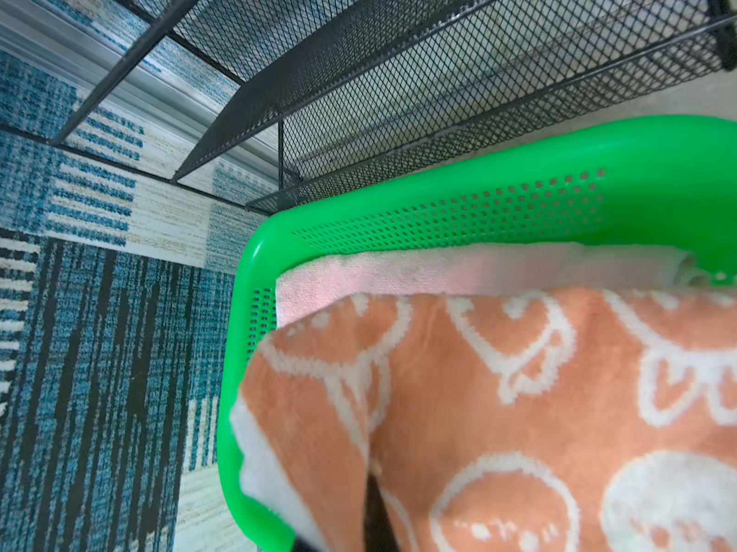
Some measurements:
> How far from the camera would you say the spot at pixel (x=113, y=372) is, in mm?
277
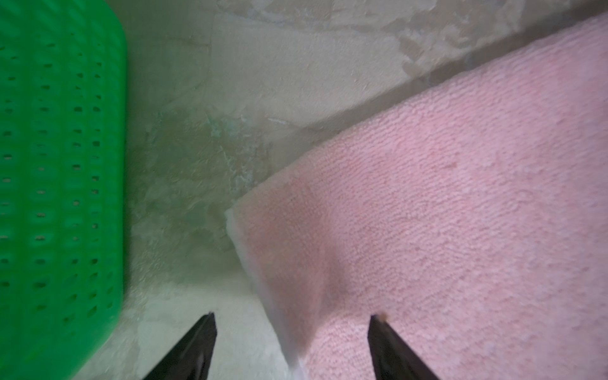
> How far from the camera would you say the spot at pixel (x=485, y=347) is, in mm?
110
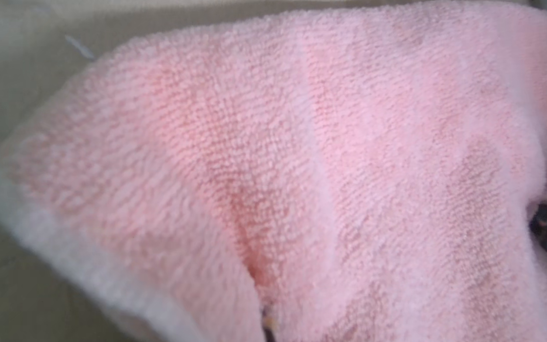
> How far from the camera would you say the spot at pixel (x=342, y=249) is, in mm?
114
